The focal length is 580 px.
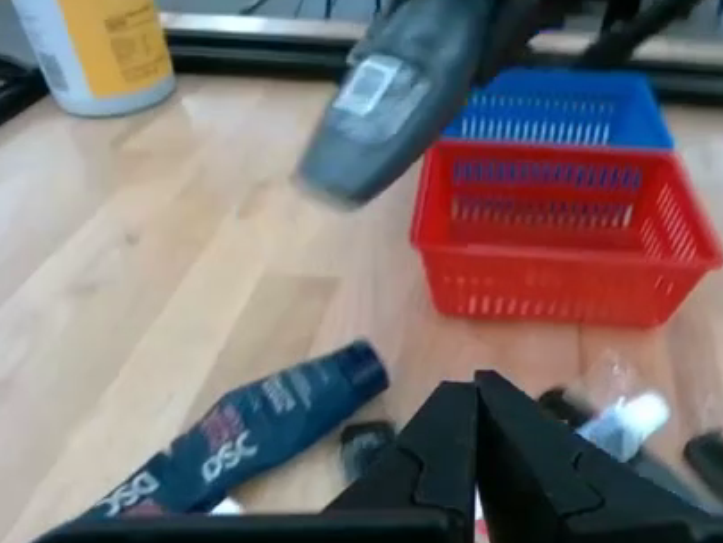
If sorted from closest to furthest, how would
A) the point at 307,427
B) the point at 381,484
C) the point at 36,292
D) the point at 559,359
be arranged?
the point at 381,484 → the point at 307,427 → the point at 559,359 → the point at 36,292

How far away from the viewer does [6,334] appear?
337 mm

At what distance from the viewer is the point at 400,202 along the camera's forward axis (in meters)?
0.414

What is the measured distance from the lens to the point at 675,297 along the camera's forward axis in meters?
0.279

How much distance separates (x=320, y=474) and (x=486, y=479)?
178 mm

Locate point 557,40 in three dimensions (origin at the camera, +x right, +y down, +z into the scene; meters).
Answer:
(0.219, -0.256, 0.630)

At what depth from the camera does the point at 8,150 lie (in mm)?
506

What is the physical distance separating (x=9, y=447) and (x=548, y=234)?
318mm

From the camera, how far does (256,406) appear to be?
0.846 feet

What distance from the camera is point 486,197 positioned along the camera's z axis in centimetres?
37.6

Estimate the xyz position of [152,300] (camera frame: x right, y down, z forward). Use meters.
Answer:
(-0.121, 0.018, 0.350)

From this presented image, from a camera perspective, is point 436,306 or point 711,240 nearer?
point 711,240

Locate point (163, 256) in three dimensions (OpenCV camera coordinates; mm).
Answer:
(-126, -9, 384)

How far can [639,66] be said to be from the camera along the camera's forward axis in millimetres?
551

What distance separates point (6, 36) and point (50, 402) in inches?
142.15

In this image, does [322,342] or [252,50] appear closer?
[322,342]

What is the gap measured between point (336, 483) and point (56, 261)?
247mm

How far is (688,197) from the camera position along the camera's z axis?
0.299 m

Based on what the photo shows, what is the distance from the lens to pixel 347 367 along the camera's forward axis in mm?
267

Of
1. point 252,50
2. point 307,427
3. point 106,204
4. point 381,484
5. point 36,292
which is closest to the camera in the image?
point 381,484

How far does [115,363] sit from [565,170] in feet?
0.931

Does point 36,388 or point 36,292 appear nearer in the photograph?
point 36,388

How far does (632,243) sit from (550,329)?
100 millimetres
